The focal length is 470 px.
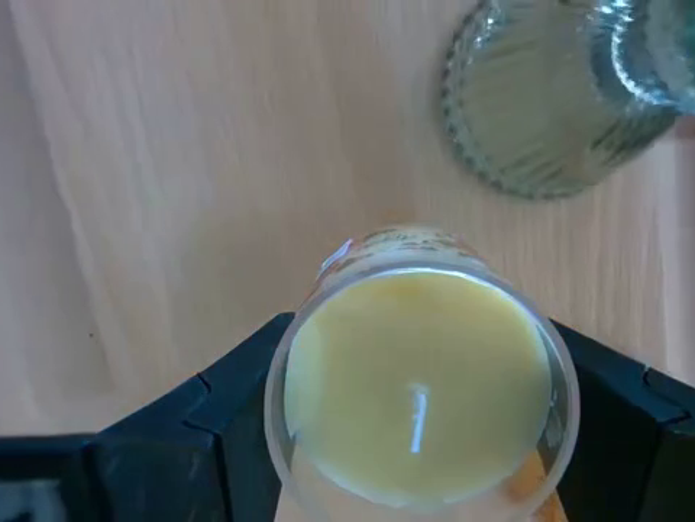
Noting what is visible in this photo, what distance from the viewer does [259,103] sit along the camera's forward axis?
0.485 feet

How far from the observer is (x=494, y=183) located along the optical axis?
0.492ft

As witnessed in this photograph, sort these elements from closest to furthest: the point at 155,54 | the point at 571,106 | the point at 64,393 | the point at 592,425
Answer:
the point at 592,425 → the point at 571,106 → the point at 155,54 → the point at 64,393

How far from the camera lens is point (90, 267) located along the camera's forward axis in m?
0.156

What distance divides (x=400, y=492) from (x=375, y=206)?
0.091 metres

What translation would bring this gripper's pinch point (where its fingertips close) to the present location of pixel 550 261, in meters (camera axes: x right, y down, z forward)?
(0.054, -0.017, 0.051)

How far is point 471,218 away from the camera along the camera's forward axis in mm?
156

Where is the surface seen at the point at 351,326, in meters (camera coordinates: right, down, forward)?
(0.001, 0.011, 0.080)

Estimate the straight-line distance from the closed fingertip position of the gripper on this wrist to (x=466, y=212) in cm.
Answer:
6.3

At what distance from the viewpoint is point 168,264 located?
15.6 cm

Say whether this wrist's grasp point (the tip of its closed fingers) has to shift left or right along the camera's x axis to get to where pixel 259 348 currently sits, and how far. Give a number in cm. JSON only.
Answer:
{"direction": "left", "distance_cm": 3.2}

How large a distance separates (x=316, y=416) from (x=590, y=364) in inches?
1.85

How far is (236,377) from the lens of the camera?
74 mm

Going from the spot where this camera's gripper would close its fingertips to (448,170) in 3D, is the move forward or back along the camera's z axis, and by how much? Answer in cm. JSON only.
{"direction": "forward", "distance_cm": 4.4}

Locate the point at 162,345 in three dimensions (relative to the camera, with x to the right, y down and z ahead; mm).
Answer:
(-62, 28, 161)

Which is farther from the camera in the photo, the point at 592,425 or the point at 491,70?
the point at 491,70

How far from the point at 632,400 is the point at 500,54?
0.102 meters

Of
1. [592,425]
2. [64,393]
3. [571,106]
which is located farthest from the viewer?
[64,393]

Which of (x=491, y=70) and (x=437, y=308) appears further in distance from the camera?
(x=491, y=70)

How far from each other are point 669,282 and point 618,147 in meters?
0.114

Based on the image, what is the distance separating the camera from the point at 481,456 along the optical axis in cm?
8.4

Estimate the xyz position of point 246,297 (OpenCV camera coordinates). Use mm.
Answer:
(-33, 12, 158)

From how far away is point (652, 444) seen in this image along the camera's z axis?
0.059m

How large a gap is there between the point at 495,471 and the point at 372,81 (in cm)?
11.5

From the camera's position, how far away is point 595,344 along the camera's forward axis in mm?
84

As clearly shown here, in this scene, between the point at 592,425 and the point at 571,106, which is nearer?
the point at 592,425

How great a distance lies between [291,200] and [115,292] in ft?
0.214
